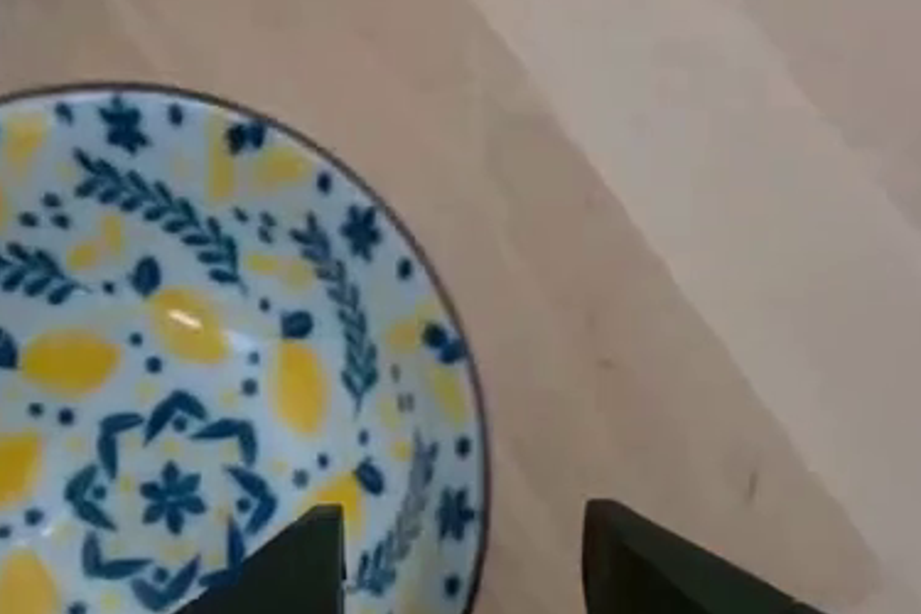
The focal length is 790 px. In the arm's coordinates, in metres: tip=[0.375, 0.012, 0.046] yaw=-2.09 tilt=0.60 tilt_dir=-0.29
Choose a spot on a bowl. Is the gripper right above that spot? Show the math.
Bowl: at (89, 345)
Where the gripper would land: (470, 543)
Error right in the image ≈ -0.072 m
Error up in the image ≈ 0.038 m
Image right, in the arm's axes = (cos(yaw), sin(yaw)) = (cos(-2.09), sin(-2.09)) = (-0.496, -0.868)
Image up, in the arm's axes = (-sin(yaw), cos(yaw)) = (0.868, -0.496)
Move = error right × image right + error up × image up = -0.072 × (-0.496, -0.868) + 0.038 × (0.868, -0.496) = (0.069, 0.044) m
Target = tip + move = (0.375, 0.012) + (0.069, 0.044) = (0.444, 0.056) m
Distance to move = √(0.069² + 0.044²) = 0.082 m
Lined up (within 0.02 m)? 0.082 ≥ 0.02, so no
